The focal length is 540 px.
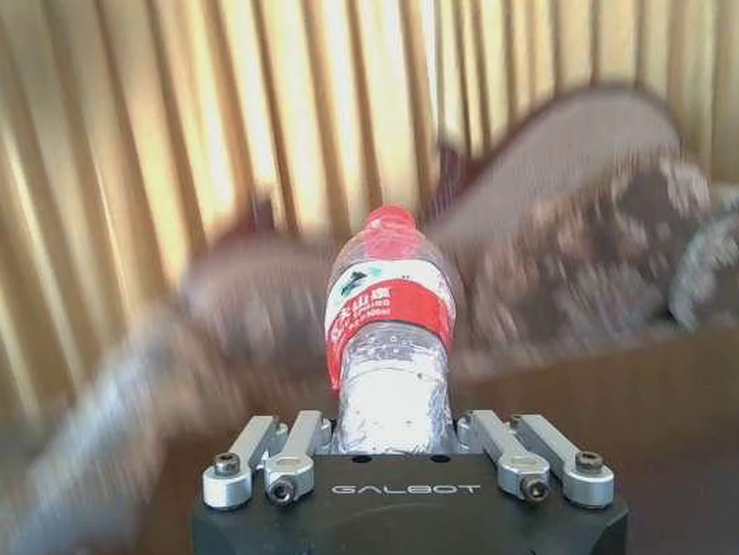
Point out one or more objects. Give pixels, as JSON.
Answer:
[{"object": "bottle", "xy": [390, 336]}]

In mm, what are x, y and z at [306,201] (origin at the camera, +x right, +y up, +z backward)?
(-247, 294, -2107)

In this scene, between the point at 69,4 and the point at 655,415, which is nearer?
the point at 655,415

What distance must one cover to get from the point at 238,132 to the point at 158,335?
3.203ft

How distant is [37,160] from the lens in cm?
189.2

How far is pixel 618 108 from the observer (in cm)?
167.3

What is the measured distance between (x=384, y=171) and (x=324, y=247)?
0.65 metres

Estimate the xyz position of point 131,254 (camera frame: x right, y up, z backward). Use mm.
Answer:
(-915, 90, -2061)

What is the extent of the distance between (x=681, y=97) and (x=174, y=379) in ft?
7.72

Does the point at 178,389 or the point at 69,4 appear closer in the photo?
the point at 178,389

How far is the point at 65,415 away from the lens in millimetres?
2145

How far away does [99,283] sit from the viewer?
205.7 cm

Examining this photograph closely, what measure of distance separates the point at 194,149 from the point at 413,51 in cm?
89.7

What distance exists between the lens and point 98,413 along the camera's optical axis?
3.170ft

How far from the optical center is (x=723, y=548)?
28.5cm

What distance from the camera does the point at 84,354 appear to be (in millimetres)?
2084

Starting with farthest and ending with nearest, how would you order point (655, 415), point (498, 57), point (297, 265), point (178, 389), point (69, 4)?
point (498, 57) > point (69, 4) > point (297, 265) > point (178, 389) > point (655, 415)

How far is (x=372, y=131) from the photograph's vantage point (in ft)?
6.89
